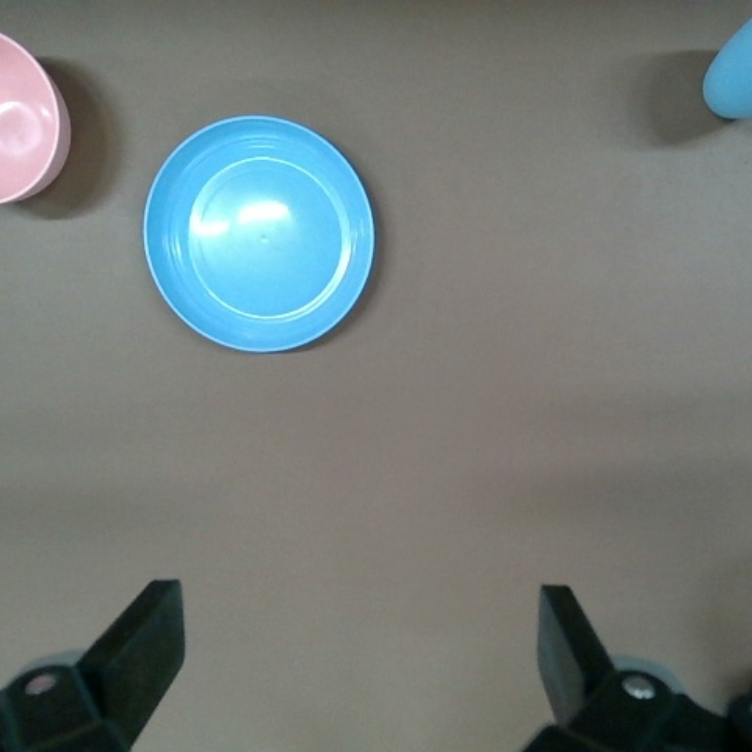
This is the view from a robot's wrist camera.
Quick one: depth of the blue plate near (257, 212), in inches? In this image, the depth of the blue plate is roughly 20.9 in.
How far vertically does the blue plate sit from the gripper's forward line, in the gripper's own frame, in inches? The up/down move of the end effector in its own frame that lines it up with the blue plate is 6.4 in up.
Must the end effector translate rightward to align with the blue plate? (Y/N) N
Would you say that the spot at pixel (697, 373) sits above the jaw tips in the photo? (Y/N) Y.
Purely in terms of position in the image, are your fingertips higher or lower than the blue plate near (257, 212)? The fingertips are lower in the image.
